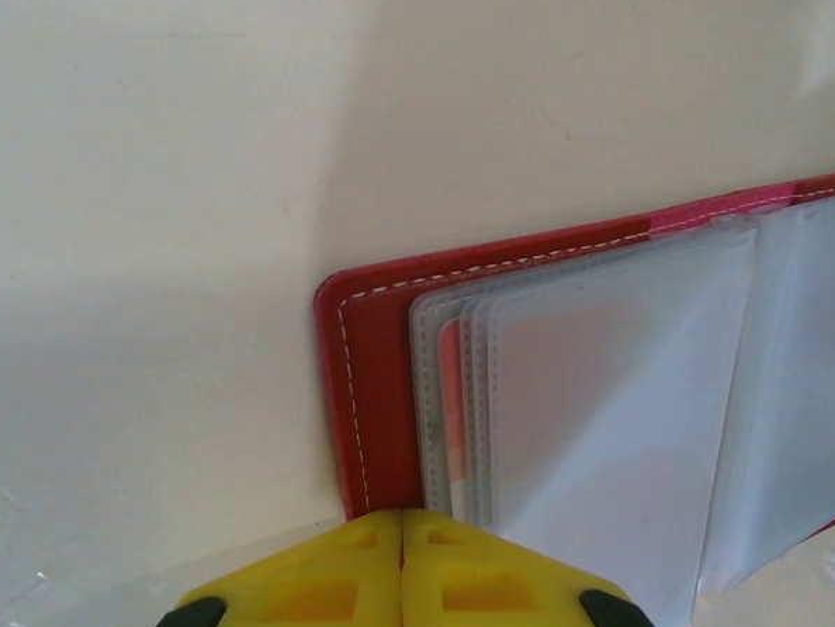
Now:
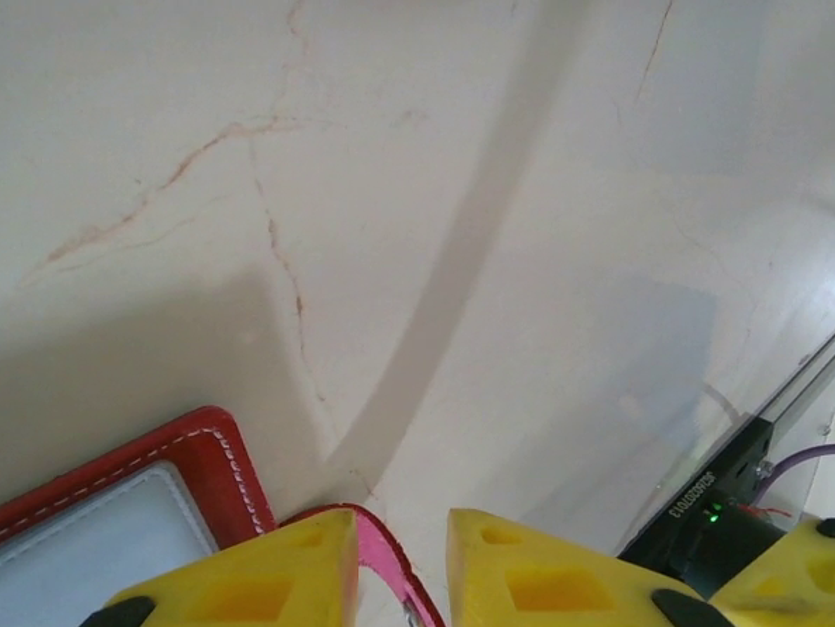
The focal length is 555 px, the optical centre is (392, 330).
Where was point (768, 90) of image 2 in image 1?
out of view
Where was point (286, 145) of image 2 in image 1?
out of view
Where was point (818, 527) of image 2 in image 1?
moved
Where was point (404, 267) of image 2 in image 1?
out of view
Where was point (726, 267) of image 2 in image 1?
out of view
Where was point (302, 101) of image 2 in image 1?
out of view
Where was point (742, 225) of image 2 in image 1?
out of view
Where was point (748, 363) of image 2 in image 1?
out of view
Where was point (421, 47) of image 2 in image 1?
out of view
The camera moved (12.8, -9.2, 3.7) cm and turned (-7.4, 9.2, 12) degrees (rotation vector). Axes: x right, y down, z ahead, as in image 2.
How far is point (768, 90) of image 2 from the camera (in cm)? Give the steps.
In image 1: out of view, so can't triangulate
Estimated depth ≈ 21.5 cm
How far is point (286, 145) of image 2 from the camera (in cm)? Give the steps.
In image 1: out of view, so can't triangulate
Estimated depth ≈ 9.9 cm
